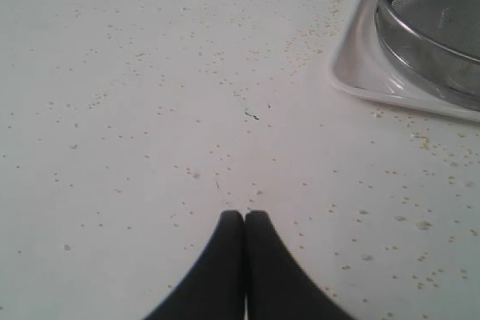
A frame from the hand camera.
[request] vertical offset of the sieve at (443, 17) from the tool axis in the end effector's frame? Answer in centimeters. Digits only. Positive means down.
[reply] -3.6
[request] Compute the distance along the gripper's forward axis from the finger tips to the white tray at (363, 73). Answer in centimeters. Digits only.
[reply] 23.7
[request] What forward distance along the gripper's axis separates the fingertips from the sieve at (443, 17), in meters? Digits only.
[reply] 0.275
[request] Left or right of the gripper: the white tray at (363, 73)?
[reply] right
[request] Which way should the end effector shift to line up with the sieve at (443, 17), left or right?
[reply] right
